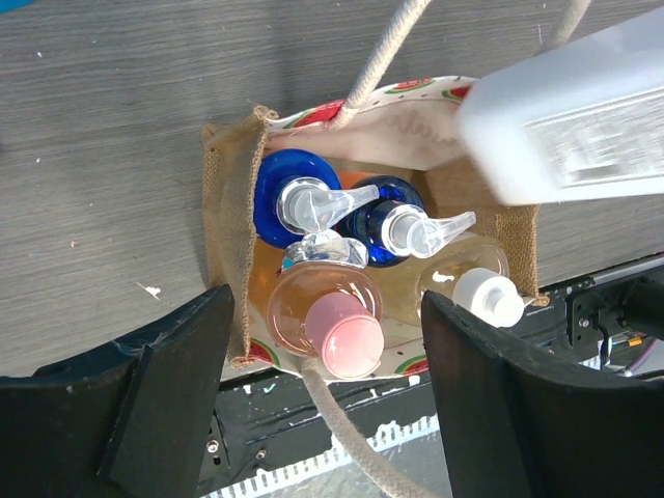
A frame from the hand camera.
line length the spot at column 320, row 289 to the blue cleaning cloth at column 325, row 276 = Not in frame.
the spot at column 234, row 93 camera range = 12.8 in.
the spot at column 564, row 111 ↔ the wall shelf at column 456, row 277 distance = Wall shelf not found.
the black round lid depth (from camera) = No black round lid in this image.
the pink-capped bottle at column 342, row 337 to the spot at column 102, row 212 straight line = 9.6 in.
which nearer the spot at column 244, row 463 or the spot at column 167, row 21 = The spot at column 167, row 21.
